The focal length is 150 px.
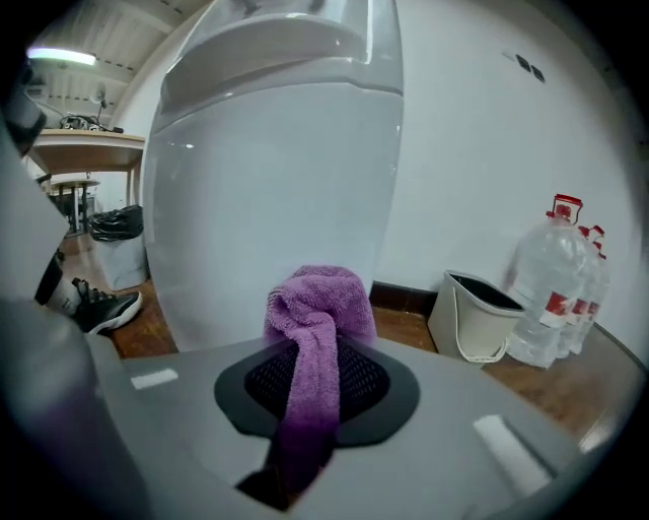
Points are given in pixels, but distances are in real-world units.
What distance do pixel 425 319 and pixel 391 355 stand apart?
1.696ft

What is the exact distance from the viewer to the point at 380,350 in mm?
71

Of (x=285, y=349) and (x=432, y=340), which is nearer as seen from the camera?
(x=285, y=349)

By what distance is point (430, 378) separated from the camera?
0.04 meters

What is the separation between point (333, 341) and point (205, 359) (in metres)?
0.07

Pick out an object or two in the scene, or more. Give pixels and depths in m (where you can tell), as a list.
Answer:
- small white bucket (477,315)
- bunched cloth (316,305): 0.095 m

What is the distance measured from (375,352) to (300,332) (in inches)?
1.79

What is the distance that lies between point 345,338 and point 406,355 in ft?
0.12

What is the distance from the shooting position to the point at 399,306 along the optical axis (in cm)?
47.3

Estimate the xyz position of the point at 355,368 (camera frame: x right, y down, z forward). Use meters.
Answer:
(0.018, 0.062, 0.071)

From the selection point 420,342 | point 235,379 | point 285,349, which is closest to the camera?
point 235,379

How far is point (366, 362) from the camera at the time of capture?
0.07m

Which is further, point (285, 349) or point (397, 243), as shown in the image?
point (397, 243)

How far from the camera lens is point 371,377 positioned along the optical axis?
0.06 metres

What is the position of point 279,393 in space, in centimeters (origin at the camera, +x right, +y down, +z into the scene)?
(-2.4, 7.9, 6.8)

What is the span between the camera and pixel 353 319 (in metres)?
0.10

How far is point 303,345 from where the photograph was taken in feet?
0.27

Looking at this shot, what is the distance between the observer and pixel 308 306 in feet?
0.31
